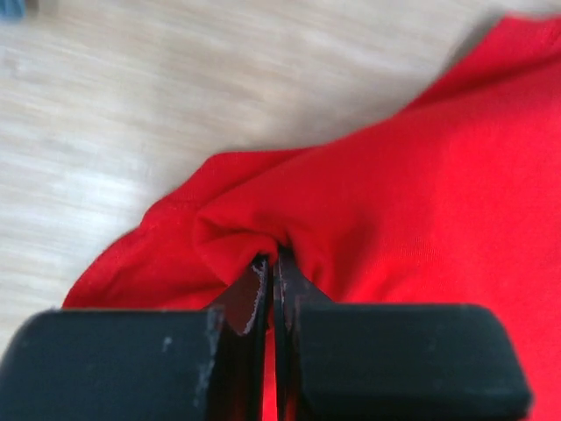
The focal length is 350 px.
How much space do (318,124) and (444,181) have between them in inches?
2.21

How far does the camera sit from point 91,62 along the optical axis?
0.417 ft

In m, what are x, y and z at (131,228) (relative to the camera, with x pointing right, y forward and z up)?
(-0.064, 0.147, -0.007)

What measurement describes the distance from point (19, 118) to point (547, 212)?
0.729 feet

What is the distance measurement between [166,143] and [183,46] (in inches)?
1.46

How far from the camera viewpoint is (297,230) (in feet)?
0.455

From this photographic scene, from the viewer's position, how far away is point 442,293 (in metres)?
0.153

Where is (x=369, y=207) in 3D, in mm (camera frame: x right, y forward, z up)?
(35, 138, 2)

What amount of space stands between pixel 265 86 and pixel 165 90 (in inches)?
1.52

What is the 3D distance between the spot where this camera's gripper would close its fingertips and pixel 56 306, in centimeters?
10.2

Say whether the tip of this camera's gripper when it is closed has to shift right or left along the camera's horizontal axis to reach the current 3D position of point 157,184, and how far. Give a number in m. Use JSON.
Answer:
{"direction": "left", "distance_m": 0.048}

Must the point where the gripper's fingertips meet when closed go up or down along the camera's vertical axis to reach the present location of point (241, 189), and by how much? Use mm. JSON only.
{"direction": "up", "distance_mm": 27}

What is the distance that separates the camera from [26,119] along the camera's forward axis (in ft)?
0.430

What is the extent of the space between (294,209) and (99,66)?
9.1 cm

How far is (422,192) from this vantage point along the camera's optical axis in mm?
138

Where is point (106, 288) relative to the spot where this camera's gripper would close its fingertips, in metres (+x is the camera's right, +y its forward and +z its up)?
(-0.073, 0.001, -0.015)

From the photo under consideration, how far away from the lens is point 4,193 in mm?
138

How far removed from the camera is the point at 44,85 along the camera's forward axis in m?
0.128

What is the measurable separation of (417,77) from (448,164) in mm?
37

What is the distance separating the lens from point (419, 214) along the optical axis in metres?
0.140

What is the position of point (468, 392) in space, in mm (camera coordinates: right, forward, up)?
(16, 29, -16)

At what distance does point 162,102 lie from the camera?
13.3 centimetres
